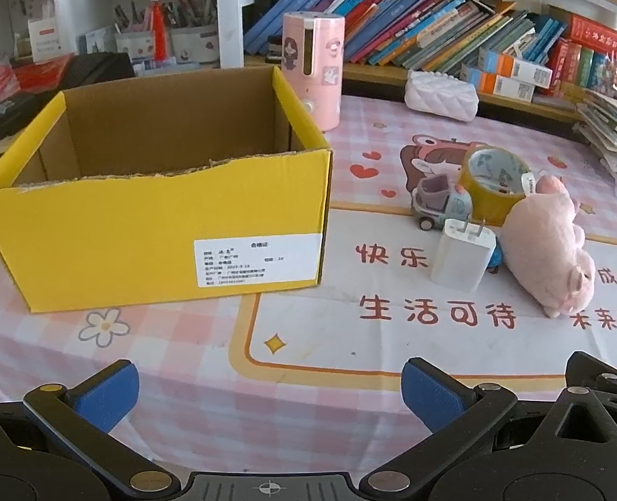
1. At what distance from the camera does the pink checked tablecloth at (172, 352) appear?
A) 12.6 centimetres
B) 25.6 centimetres
B
2. closest to cam between the spot at pixel (600, 428) and the spot at pixel (98, 291)?
A) the spot at pixel (98, 291)
B) the spot at pixel (600, 428)
B
3. Which is nearer to us in this shot, the spot at pixel (369, 440) or the spot at pixel (82, 142)?
A) the spot at pixel (369, 440)
B) the spot at pixel (82, 142)
A
